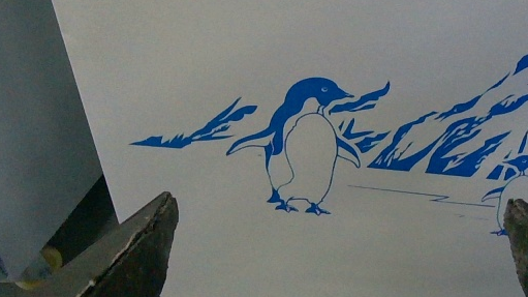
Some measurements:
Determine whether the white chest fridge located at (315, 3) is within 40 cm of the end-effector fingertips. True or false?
true
